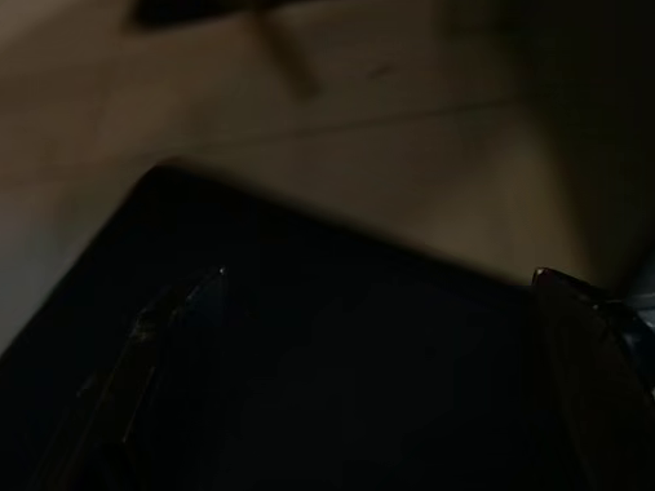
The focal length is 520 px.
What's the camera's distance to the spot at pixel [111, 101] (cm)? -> Approx. 86.2 centimeters.
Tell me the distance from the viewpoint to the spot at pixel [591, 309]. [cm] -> Approx. 8.4 centimeters.
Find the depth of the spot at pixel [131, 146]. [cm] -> Approx. 81.6 centimeters.
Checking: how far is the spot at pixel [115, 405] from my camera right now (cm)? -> Approx. 7.1 centimeters.
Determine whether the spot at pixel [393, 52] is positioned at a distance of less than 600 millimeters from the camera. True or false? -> False.
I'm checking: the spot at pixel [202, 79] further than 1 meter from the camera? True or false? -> False.
